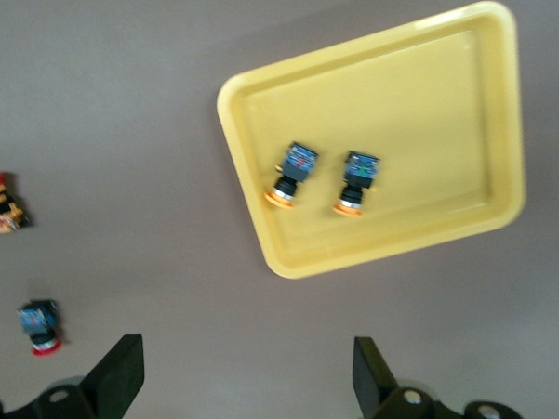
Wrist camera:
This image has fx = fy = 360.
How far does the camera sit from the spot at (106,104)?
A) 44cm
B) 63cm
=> A
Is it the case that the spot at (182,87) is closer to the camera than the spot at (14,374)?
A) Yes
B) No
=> A
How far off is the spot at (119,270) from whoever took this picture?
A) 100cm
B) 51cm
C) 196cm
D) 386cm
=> B
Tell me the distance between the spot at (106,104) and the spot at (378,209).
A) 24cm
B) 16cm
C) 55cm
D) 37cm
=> D
